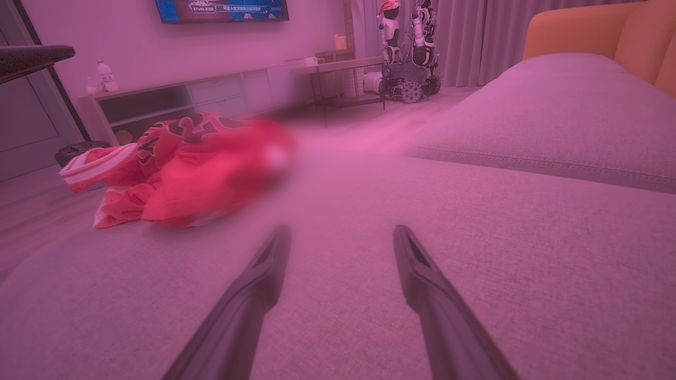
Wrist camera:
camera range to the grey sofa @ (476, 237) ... 7.6 inches.
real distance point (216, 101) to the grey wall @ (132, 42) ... 25.0 inches.
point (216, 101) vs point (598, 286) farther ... Point (216, 101).
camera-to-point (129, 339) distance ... 6.6 inches.
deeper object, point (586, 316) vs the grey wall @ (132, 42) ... The grey wall @ (132, 42).
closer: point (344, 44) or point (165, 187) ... Point (165, 187).
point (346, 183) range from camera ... 12.2 inches.
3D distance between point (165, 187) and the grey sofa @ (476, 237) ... 11.6 inches.
